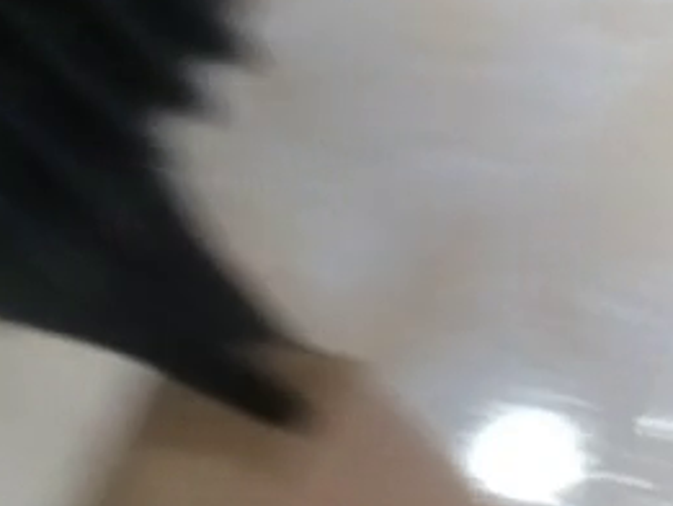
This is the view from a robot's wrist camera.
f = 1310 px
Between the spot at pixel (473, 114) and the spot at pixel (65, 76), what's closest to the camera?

spot at pixel (65, 76)

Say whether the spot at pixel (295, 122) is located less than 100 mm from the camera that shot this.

no

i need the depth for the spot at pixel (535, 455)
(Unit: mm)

309

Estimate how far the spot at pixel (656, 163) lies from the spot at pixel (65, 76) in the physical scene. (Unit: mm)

265

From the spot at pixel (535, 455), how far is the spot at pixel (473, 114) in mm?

90

